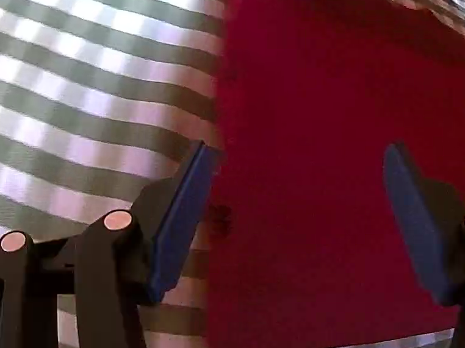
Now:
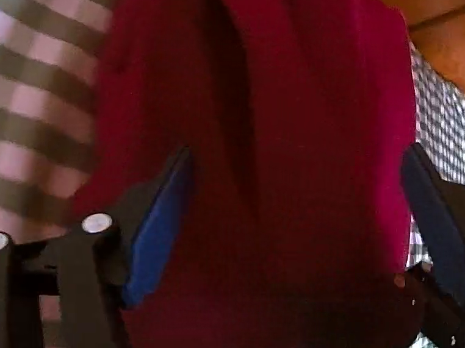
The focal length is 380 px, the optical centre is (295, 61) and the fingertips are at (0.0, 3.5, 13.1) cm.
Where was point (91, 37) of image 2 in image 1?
[204, 57]
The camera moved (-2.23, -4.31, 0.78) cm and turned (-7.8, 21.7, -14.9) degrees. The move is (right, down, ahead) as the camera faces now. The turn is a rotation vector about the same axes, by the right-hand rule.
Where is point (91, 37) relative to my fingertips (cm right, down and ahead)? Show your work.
Match in image 1: (204, 57)
Lens distortion: large, but it has little effect on this depth
Without the rotation = (204, 57) rotated by (7.8, -21.7, 14.9) degrees = (39, -51)
Shift in y = -51 - 37 = -88 px
Pixels from centre = -51 - 61 = -112 px
Depth = (focal length · move down - pixels from centre · move ahead) / shift = (380 · (-4.31) - (-112) · 0.78) / (-88) = (-1637.8 - (-87.36)) / (-88) = -1550.44 / (-88) = 17.6 cm
Right of the camera ≈ -10.6 cm
Down from the camera ≈ -1.3 cm
From the fingertips = (right, down, depth) - fingertips = (-10.6, -1.3, 17.6) - (0.0, 3.5, 13.1) = (-10.6, -4.8, 4.5) cm
If I closed now, would that point be between the fingertips? no
